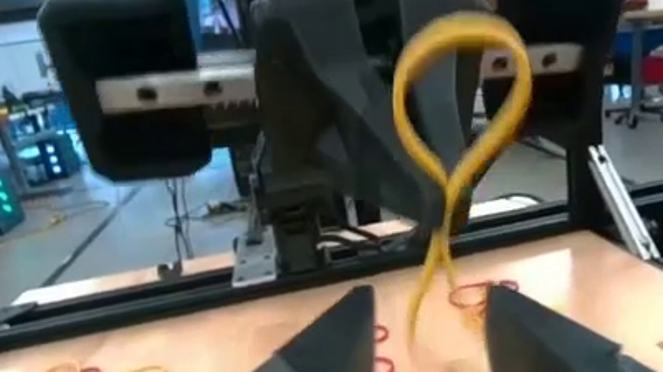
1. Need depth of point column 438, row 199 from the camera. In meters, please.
0.122 meters.
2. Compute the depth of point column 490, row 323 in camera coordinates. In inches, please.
4.0 inches.
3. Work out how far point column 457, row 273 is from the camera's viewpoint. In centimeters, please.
59.1 centimeters.
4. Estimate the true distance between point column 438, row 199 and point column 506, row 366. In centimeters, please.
4.3 centimeters.
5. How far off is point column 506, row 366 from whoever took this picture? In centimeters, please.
9.0 centimeters.
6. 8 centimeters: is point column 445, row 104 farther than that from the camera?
Yes.
